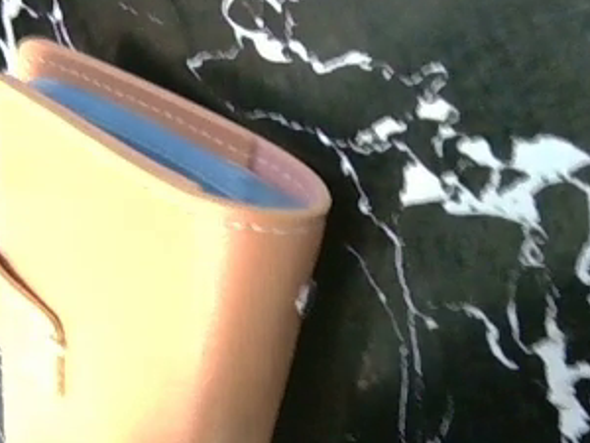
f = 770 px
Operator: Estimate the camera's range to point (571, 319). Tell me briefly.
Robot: Along the camera's viewing axis, point (571, 319) is 9.8cm out.
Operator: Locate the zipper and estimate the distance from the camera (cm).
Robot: I can't see the zipper here.
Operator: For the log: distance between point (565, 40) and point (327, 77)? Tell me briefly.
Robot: The 3D distance between point (565, 40) and point (327, 77) comes to 3.4cm.
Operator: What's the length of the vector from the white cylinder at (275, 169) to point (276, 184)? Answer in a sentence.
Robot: I can't answer that: there isn't a white cylinder in the photo.
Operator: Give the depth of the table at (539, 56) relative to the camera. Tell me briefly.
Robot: The scene depth at the table at (539, 56) is 9.1cm.
